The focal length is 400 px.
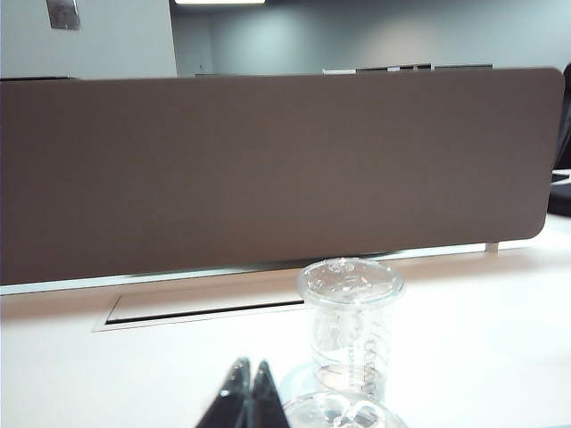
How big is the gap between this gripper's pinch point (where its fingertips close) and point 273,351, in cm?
44.7

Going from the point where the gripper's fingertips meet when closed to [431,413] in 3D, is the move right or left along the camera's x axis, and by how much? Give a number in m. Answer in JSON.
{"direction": "right", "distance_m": 0.147}

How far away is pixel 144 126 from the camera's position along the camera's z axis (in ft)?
2.11

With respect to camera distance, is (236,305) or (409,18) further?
(409,18)

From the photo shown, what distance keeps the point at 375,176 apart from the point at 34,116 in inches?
21.86

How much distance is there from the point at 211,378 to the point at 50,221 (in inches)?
16.06

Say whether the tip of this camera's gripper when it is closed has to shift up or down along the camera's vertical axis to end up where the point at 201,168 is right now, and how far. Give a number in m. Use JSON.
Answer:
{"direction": "up", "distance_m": 0.116}

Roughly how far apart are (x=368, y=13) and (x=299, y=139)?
274.5cm

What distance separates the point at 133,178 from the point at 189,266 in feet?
0.60

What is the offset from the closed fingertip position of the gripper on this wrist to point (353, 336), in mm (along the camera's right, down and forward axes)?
(61, 67, 254)

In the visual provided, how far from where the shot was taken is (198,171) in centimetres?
67.7

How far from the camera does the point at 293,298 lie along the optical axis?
0.66m

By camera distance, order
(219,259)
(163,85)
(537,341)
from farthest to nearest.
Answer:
(219,259), (163,85), (537,341)

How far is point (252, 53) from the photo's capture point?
120.98 inches

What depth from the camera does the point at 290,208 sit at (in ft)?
2.36

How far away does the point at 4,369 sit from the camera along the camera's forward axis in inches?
20.12

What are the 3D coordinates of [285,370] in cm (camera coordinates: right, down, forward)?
(-1.0, 18.5, 48.4)

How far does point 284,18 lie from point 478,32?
143.1 centimetres

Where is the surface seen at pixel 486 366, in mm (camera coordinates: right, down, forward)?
(224, 176, 472)

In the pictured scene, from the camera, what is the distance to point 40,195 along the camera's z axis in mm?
659

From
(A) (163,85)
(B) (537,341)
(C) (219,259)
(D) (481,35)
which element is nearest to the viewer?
(B) (537,341)

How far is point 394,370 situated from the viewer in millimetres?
474

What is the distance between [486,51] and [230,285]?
3066mm

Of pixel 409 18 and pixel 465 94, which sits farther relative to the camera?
pixel 409 18

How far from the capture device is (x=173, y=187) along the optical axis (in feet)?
2.23

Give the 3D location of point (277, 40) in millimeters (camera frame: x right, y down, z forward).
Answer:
(-120, -1311, 3050)

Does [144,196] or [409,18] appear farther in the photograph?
[409,18]
